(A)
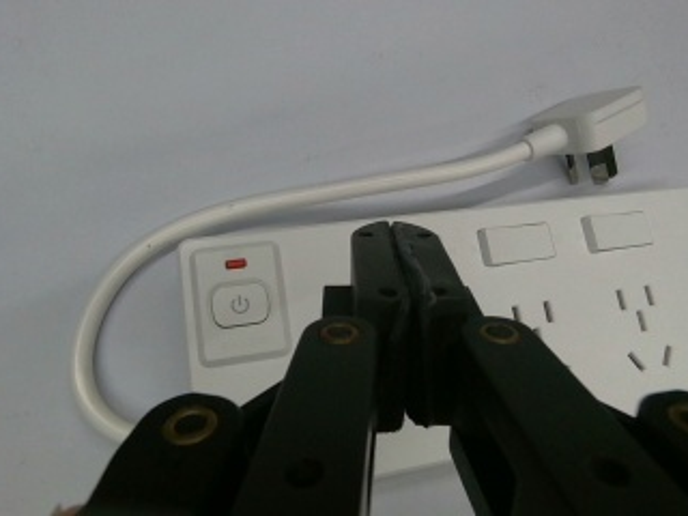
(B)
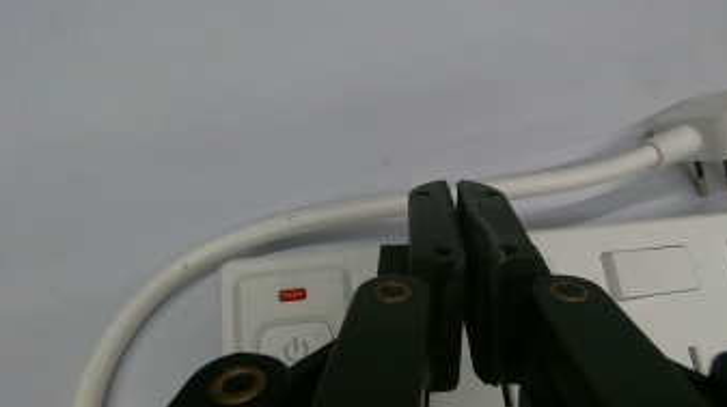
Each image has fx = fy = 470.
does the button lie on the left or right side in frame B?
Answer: Right.
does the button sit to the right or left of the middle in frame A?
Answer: Left.
